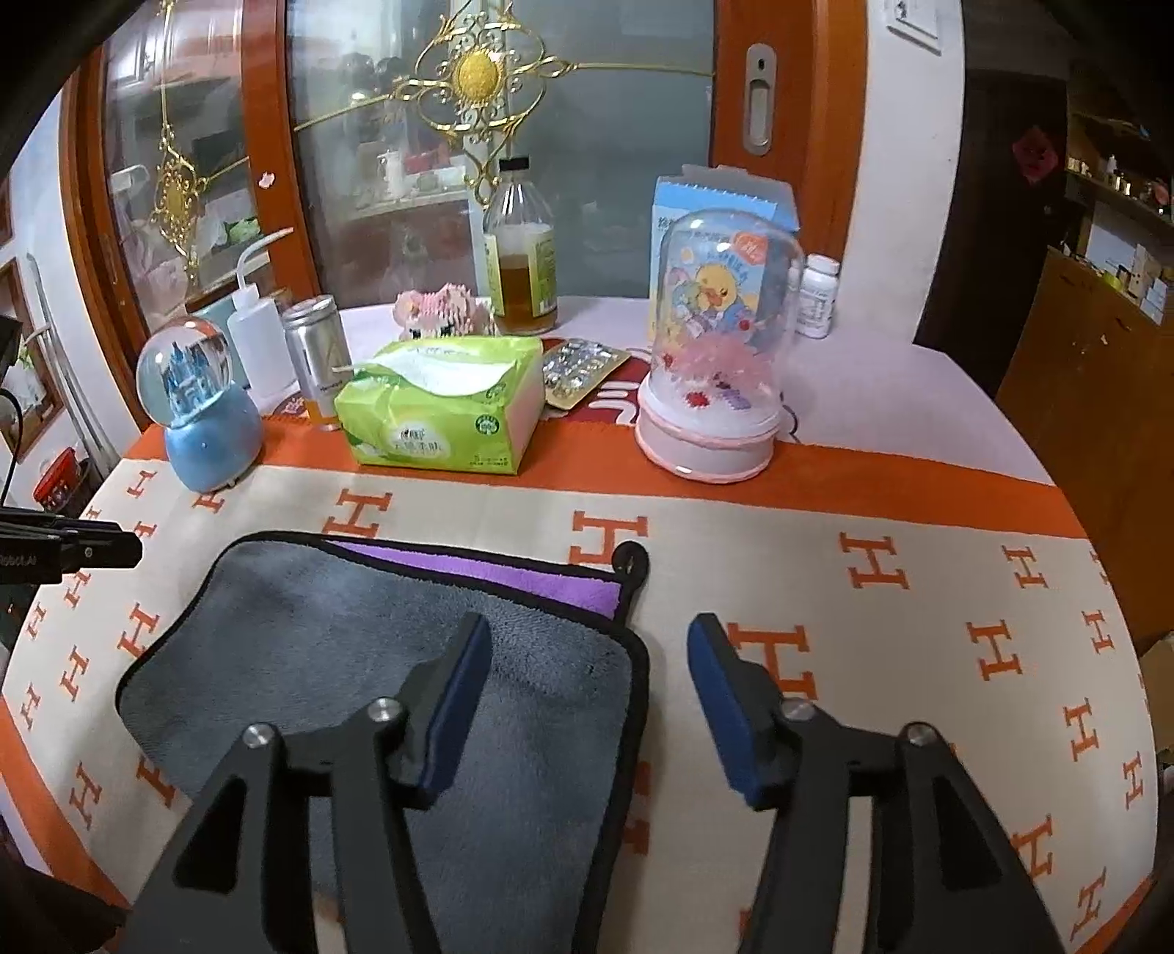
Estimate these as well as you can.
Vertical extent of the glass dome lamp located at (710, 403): 6 inches
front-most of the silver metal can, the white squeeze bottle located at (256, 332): the silver metal can
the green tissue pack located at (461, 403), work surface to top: 3 inches
